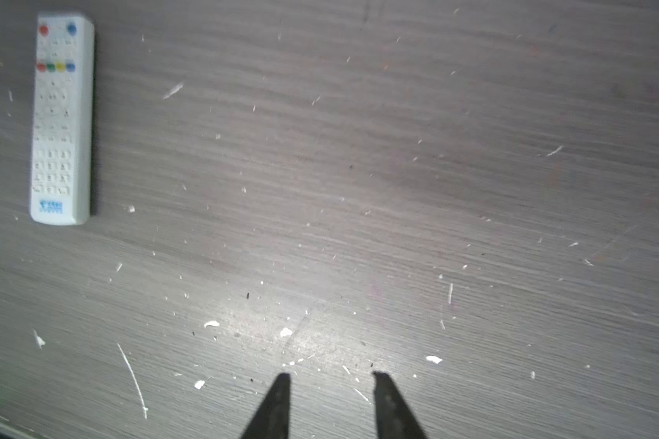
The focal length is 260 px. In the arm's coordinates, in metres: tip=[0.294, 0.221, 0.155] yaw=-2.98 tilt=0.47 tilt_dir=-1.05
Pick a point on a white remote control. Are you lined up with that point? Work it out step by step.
White remote control: at (64, 64)
Where the gripper would land: (360, 290)
Gap right in the image ~ -0.275 m
Gap up in the image ~ 0.198 m
Image right, in the arm's axes = (cos(yaw), sin(yaw)) = (cos(-2.98), sin(-2.98)) = (-0.987, -0.161)
Image up, in the arm's axes = (-sin(yaw), cos(yaw)) = (0.161, -0.987)
Move = gap right * image right + gap up * image up = -0.275 * (-0.987, -0.161) + 0.198 * (0.161, -0.987) = (0.303, -0.151) m
New position = tip + move = (0.294, 0.221) + (0.303, -0.151) = (0.597, 0.070) m
Distance to move = sqrt(0.303**2 + (-0.151)**2) = 0.339 m
Lined up (within 0.02 m)? 0.339 >= 0.02, so no
